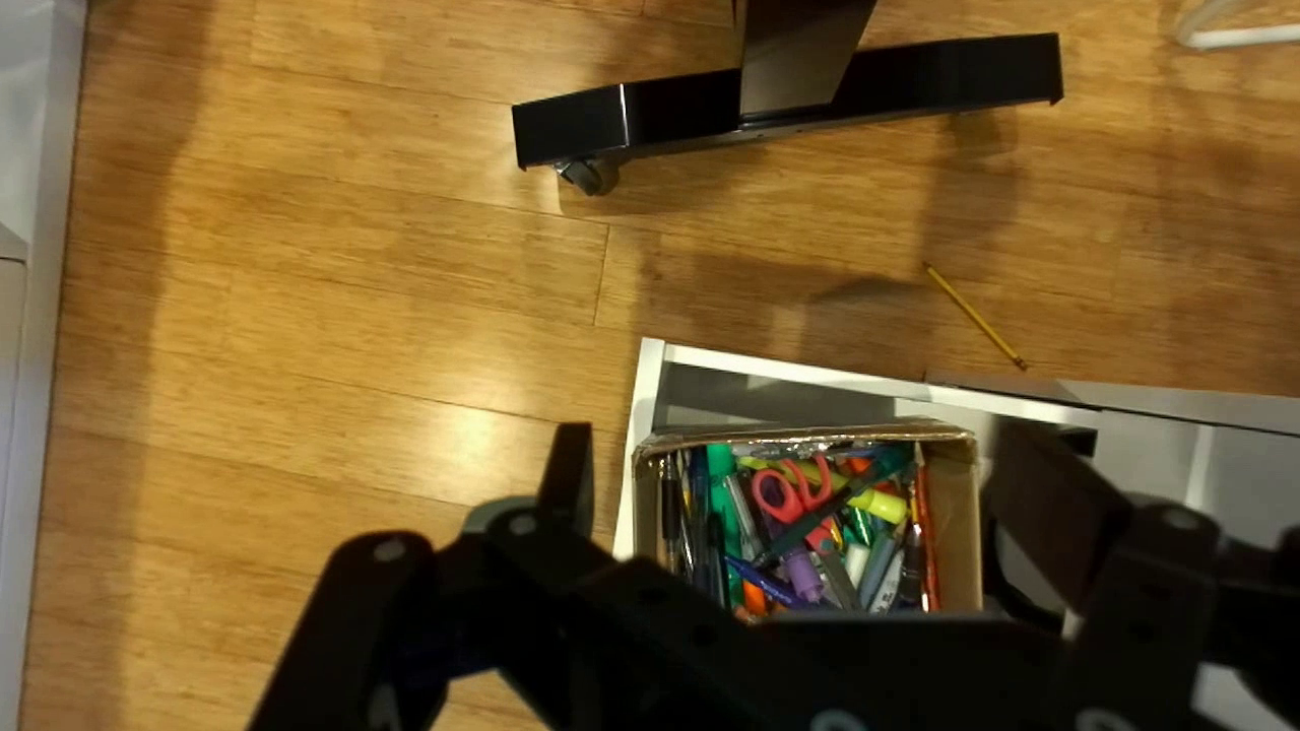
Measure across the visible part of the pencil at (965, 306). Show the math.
True span ≈ 18.9 cm
Endpoints: (923, 262), (1026, 370)
Apparent span = √((1026 - 923)² + (370 - 262)²) = 149 px
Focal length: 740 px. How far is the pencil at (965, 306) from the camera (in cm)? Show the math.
Depth = focal length · true span / apparent span = 740 · 18.9 / 149 = 93.9 cm
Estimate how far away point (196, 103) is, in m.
1.07
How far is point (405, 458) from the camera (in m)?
1.05
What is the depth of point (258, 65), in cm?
105.8
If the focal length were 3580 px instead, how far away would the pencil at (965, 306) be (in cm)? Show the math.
Depth = focal length · true span / apparent span = 3580 · 18.9 / 149 = 454.1 cm
